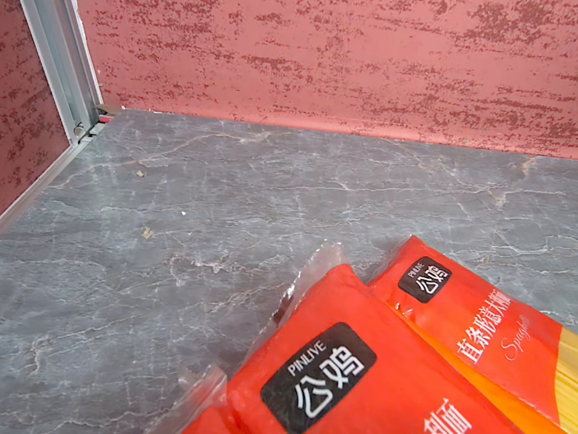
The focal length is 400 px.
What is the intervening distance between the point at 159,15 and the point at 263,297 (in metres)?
0.304

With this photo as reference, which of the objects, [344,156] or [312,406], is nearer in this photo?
[312,406]

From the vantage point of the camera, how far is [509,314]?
0.688 feet

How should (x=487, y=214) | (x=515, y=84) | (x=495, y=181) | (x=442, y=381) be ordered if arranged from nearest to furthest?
(x=442, y=381) → (x=487, y=214) → (x=495, y=181) → (x=515, y=84)

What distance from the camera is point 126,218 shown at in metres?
0.310

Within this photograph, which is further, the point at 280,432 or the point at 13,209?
the point at 13,209

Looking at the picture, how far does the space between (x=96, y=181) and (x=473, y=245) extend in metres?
0.310

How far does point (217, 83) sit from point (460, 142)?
0.891 feet

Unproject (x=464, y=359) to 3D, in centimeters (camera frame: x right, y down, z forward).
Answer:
(8.8, 6.6, 18.8)

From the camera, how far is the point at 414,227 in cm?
31.2

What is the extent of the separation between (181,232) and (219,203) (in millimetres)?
42

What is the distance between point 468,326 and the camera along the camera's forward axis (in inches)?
7.83

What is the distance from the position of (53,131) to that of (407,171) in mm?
370

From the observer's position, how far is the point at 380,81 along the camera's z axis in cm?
41.7

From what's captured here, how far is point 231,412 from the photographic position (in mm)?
121

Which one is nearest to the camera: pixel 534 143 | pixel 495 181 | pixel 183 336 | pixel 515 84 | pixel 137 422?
pixel 137 422

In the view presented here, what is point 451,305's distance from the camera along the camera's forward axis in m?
0.209

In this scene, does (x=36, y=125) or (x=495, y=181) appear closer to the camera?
(x=495, y=181)

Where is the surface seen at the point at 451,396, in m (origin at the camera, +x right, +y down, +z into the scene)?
(0.057, 0.059, 0.131)

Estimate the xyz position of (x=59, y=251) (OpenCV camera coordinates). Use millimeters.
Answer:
(-158, 24, 282)

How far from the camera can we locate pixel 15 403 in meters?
0.199

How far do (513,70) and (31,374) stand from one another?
454mm

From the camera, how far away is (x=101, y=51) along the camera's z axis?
444 mm
